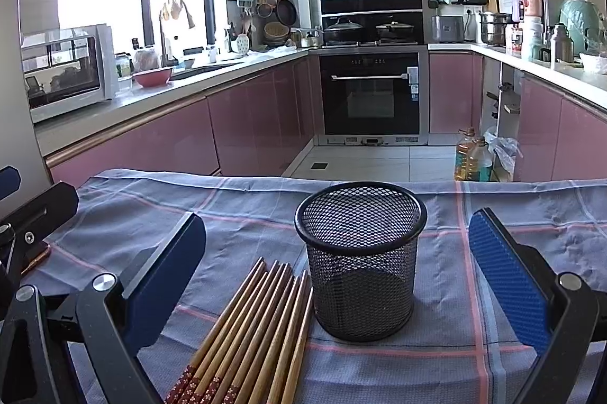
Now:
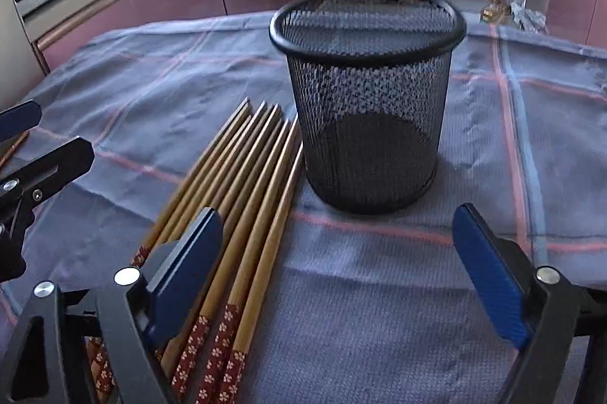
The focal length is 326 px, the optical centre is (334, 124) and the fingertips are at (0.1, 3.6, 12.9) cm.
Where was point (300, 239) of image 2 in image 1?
[316, 361]
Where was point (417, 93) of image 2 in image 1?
[396, 259]
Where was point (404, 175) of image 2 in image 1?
[389, 313]
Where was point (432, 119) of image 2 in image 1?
[408, 274]
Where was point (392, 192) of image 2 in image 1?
[381, 325]
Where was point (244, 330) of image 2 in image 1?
out of view
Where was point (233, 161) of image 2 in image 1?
[257, 307]
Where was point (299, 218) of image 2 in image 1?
[314, 347]
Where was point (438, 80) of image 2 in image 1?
[409, 256]
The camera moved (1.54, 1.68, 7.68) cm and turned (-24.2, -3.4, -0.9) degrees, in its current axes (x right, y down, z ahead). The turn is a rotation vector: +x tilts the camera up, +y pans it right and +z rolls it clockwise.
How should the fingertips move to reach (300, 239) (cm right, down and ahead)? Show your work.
Match in image 1: (316, 361)
Lens distortion: too large to triangulate
Estimated depth ≈ 16.2 cm
Right of the camera ≈ -1.8 cm
Down from the camera ≈ 6.0 cm
Offset = (right, down, depth) - fingertips = (-1.8, 6.0, 16.2) - (0.1, 3.6, 12.9) = (-1.9, 2.4, 3.3) cm
If I closed now, would that point be between the fingertips? no
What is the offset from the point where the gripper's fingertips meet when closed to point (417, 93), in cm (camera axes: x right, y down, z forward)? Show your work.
Match in image 1: (396, 259)
Lens distortion: too large to triangulate
Estimated depth ≈ 12.9 cm
Right of the camera = (x - centre x) · depth / focal length = (417 - 334) · 12.9 / 326 = 3.3 cm
Down from the camera = (y - centre y) · depth / focal length = (93 - 124) · 12.9 / 326 = -1.2 cm
Offset = (right, down, depth) - fingertips = (3.3, -1.2, 12.9) - (0.1, 3.6, 12.9) = (3.2, -4.8, 0.0) cm
If I closed now, would that point be between the fingertips? no
